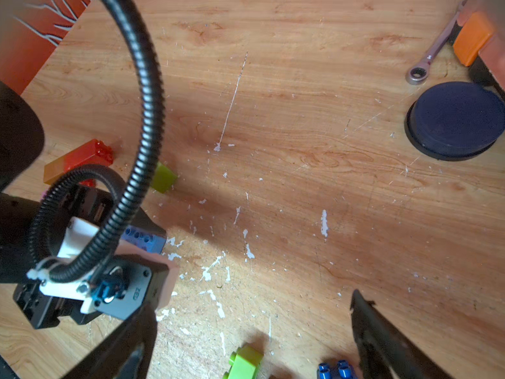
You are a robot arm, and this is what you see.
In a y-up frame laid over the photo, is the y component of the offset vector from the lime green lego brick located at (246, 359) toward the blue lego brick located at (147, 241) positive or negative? Positive.
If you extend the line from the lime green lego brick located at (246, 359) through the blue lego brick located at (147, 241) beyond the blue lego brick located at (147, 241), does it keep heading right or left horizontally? Left.
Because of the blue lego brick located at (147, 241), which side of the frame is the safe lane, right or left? Right.
